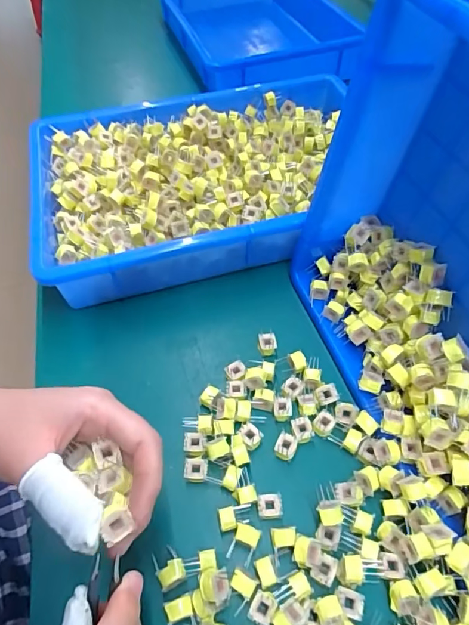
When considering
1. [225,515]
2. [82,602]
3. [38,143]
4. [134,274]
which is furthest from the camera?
[38,143]

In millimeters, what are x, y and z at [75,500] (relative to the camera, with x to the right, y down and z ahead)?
(-78, 93, 211)

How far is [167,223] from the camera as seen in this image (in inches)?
15.61

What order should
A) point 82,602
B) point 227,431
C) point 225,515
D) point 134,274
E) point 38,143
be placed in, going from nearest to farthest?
point 82,602 → point 225,515 → point 227,431 → point 134,274 → point 38,143

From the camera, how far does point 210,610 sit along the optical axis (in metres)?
0.252

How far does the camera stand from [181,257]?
0.374 metres

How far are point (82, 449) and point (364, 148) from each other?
0.287 m

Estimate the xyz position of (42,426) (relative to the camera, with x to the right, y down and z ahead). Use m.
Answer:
(-0.105, 0.062, 0.234)

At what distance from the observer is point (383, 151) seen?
1.053 feet

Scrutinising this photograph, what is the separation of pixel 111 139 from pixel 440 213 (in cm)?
34.7

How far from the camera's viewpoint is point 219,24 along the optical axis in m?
0.798

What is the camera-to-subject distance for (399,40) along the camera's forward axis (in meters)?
0.247

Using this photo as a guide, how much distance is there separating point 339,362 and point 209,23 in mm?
742

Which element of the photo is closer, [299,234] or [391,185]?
[391,185]

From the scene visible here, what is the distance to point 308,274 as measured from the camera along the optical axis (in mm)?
395

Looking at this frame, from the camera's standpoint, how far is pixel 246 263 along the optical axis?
0.413 m

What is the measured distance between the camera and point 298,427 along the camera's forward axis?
321 millimetres

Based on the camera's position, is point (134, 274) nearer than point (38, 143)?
Yes

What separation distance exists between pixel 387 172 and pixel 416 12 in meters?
0.116

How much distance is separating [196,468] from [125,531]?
0.095 m

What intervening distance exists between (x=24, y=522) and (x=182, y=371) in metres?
0.240

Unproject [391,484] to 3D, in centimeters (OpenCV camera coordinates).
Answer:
(10.4, 11.4, 28.4)

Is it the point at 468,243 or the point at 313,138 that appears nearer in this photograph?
the point at 468,243
